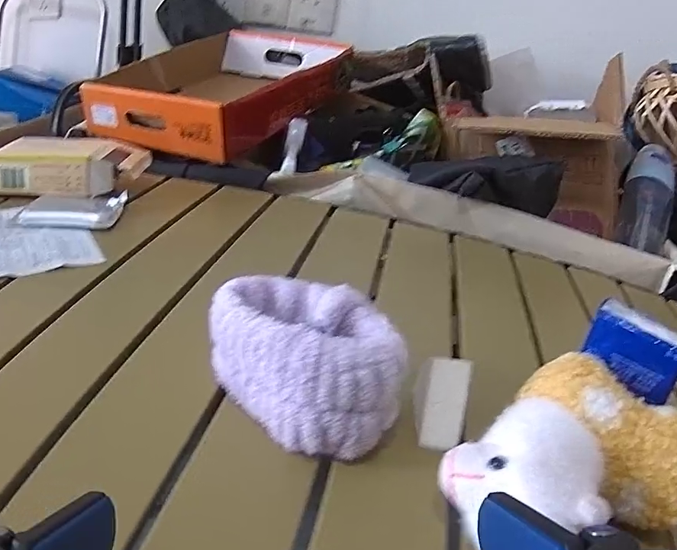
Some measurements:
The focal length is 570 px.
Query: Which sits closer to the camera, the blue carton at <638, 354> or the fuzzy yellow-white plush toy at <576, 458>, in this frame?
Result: fuzzy yellow-white plush toy
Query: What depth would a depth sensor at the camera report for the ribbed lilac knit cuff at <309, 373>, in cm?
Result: 22.8
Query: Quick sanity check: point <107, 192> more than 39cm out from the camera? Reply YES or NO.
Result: YES
